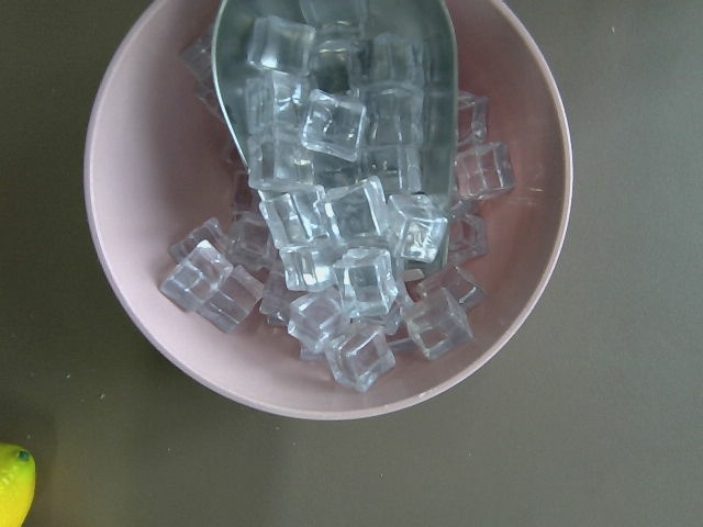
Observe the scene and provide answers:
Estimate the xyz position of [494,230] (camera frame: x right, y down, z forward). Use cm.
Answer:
(7.2, -1.6, 25.8)

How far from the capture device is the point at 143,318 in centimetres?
21.3

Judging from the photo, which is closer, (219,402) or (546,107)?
(546,107)

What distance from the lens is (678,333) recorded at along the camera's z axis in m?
0.303

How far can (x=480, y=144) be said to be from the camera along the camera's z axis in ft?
0.835

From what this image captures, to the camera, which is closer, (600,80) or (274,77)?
(274,77)

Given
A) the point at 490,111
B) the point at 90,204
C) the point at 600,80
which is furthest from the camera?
the point at 600,80

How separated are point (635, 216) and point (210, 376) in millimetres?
254

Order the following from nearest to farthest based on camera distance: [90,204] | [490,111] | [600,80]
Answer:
[90,204]
[490,111]
[600,80]

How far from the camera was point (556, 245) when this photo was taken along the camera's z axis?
0.675 ft

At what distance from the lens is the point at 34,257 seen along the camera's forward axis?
1.020ft

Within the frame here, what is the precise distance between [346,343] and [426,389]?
4.1cm

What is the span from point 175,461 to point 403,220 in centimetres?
21.8

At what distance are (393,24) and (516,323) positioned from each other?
0.440ft

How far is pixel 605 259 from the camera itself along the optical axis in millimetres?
301

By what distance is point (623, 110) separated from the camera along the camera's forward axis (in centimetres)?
29.7

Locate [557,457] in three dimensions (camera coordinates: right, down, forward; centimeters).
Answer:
(12.4, 11.9, 30.8)

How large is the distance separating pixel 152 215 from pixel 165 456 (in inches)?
6.22

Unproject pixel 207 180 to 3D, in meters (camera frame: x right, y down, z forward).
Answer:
(-0.080, -0.045, 0.280)

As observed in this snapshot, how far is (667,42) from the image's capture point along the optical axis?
295 mm

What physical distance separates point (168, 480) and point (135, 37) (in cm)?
25.2

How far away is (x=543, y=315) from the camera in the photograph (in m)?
0.304
